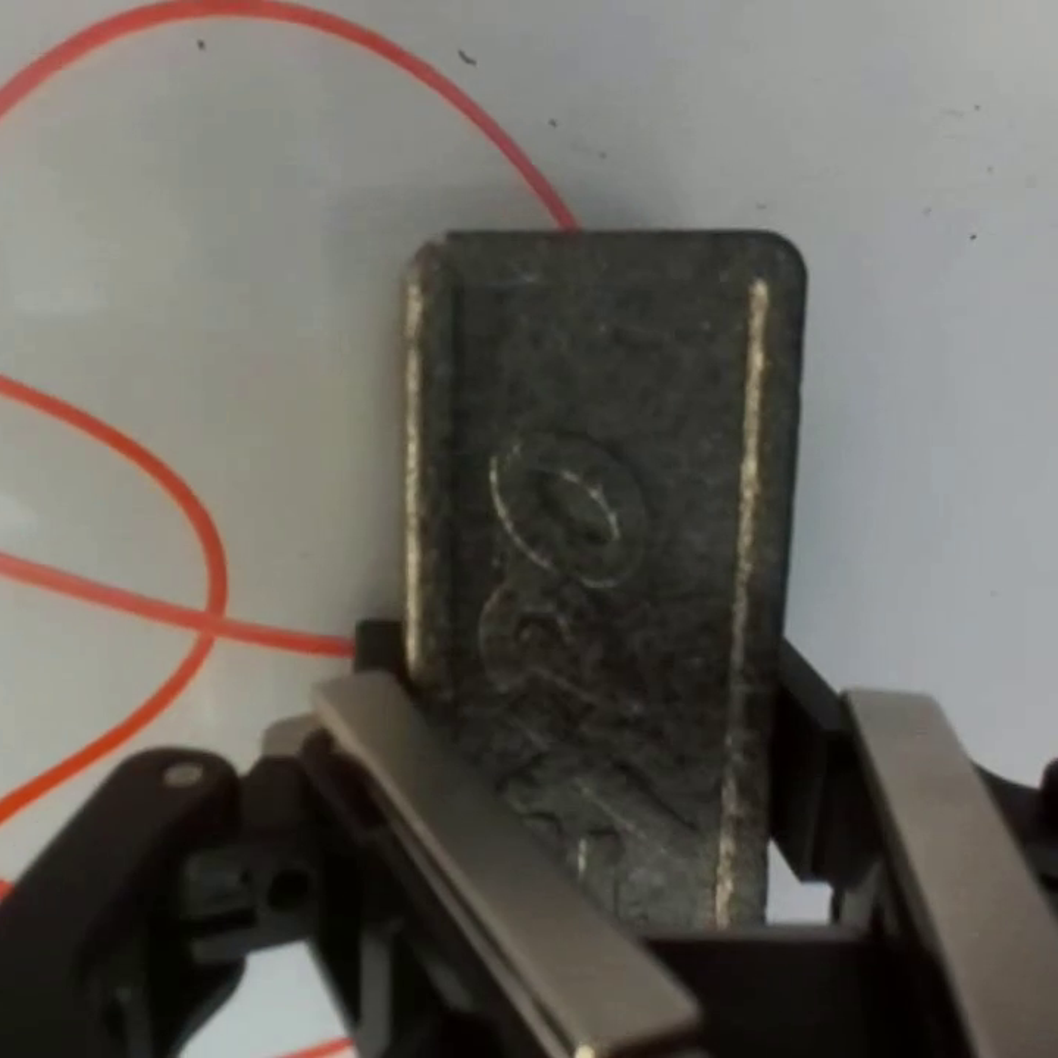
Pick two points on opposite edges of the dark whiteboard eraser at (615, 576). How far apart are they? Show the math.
Physical size ≈ 4.8 cm
Opposite edges: (404, 573), (785, 580)
Size in pixels = √((785 - 404)² + (580 - 573)²) = 381 px
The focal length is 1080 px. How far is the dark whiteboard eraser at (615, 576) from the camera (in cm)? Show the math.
Depth = focal length × physical size / size in pixels = 1080 × 4.8 / 381 = 13.6 cm
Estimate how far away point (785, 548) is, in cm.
13.8
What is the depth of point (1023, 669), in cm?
21.4
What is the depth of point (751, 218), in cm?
18.3
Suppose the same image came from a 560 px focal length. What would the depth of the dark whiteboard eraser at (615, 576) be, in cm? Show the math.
Depth = focal length × physical size / size in pixels = 560 × 4.8 / 381 = 7.1 cm
